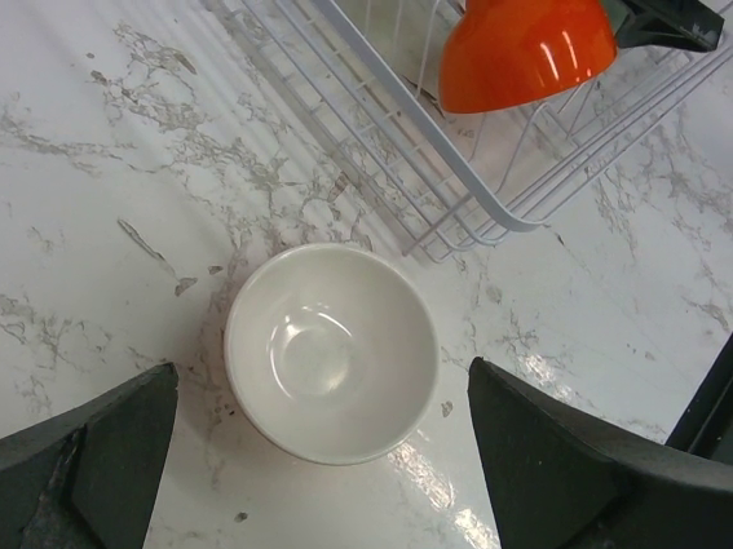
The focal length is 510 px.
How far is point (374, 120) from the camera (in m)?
0.375
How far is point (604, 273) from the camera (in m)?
0.397
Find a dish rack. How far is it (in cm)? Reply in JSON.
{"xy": [303, 45], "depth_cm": 38.1}
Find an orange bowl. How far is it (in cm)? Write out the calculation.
Pixel: (513, 52)
Endpoints: (442, 56), (614, 56)
Span in pixels = 614 - 442 = 172 px
Actual span ≈ 10.1 cm
Distance from the camera = focal length * actual span / span in pixels = 510 * 10.1 / 172 = 29.9 cm
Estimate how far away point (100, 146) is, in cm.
31.8
